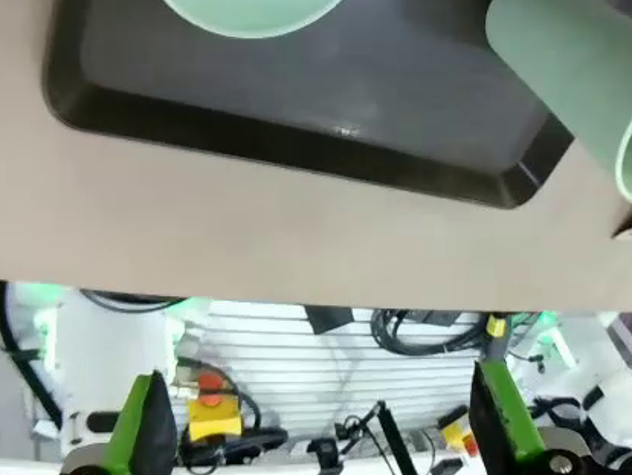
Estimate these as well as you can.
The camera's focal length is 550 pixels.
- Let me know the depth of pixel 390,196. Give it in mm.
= 448
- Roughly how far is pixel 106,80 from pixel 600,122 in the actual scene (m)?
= 0.284
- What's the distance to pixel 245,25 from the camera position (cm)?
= 26.9
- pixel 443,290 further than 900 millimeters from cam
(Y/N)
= N.
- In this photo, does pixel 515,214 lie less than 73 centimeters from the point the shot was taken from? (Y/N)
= Y.
